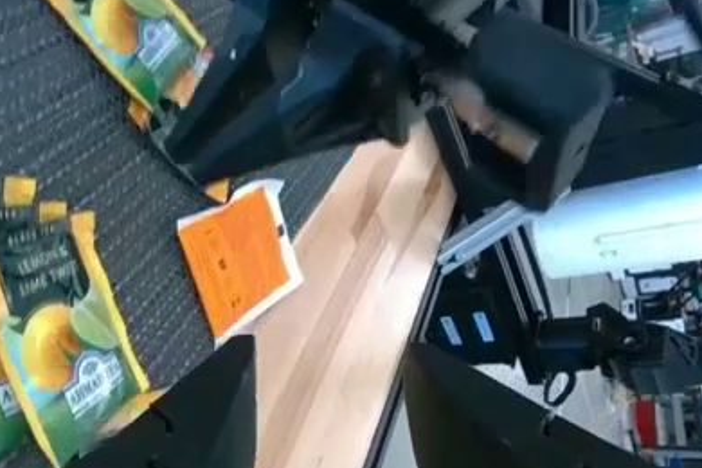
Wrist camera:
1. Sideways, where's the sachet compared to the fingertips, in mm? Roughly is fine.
left by 35 mm
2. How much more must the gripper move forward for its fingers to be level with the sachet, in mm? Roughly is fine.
~177 mm
